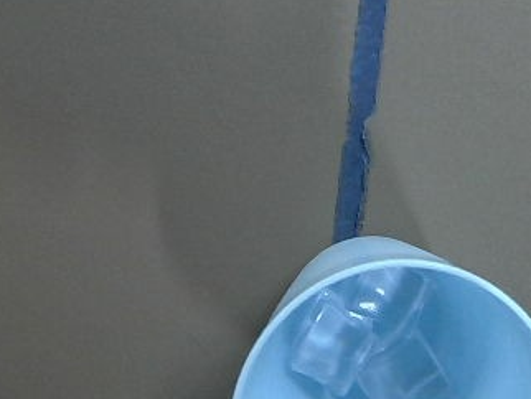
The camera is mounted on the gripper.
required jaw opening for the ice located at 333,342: 0.02 m
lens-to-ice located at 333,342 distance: 0.24 m
